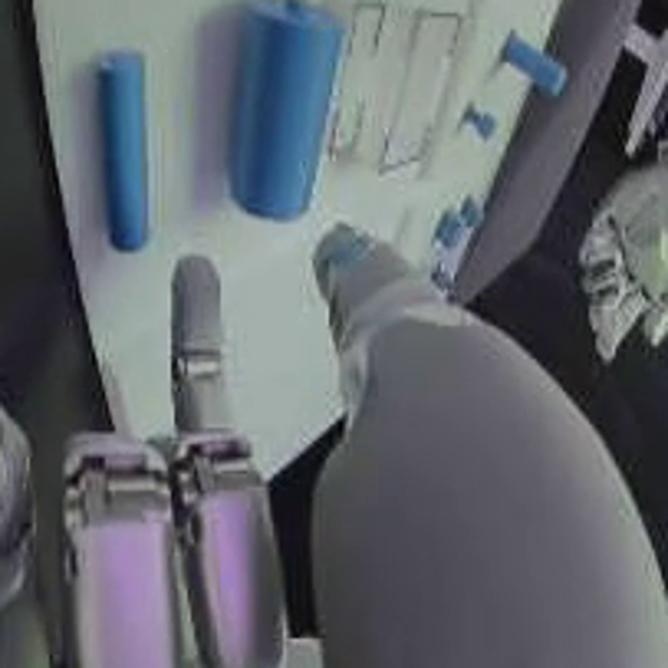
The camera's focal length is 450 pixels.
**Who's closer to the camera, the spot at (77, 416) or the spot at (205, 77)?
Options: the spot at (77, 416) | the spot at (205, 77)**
the spot at (205, 77)

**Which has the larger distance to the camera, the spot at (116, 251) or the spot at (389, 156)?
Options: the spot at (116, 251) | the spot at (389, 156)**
the spot at (389, 156)

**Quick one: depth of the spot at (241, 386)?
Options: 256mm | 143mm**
256mm

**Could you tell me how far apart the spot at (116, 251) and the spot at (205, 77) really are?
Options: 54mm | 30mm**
54mm

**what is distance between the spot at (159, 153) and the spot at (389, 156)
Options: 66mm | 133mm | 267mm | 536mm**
133mm

